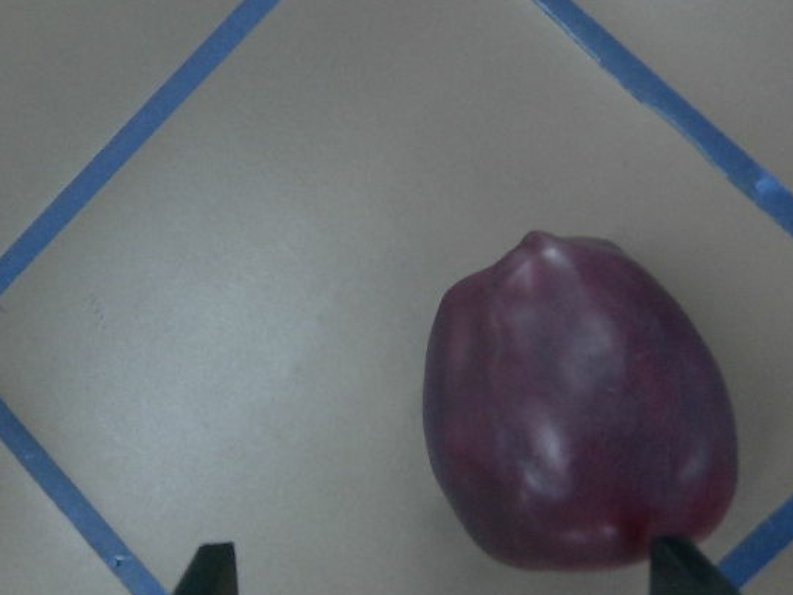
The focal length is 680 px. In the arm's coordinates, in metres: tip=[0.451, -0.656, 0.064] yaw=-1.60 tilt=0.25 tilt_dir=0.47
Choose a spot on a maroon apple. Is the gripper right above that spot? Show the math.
Maroon apple: pixel (578, 421)
Going straight down, the gripper lands at: (450, 509)
Gap right in the picture ≈ 0.035 m
Gap up in the picture ≈ 0.031 m
Picture right, in the arm's axes = (cos(yaw), sin(yaw)) = (cos(-1.60), sin(-1.60)) = (-0.029, -1.000)
Picture up, in the arm's axes = (-sin(yaw), cos(yaw)) = (1.000, -0.029)
Move = gap right · picture right + gap up · picture up = 0.035 · (-0.029, -1.000) + 0.031 · (1.000, -0.029) = (0.030, -0.036) m
Target = tip + move = (0.451, -0.656) + (0.030, -0.036) = (0.481, -0.692) m
Length of the move = √(0.030² + (-0.036)²) = 0.047 m
Lined up (within 0.02 m)? 0.047 ≥ 0.02, so no
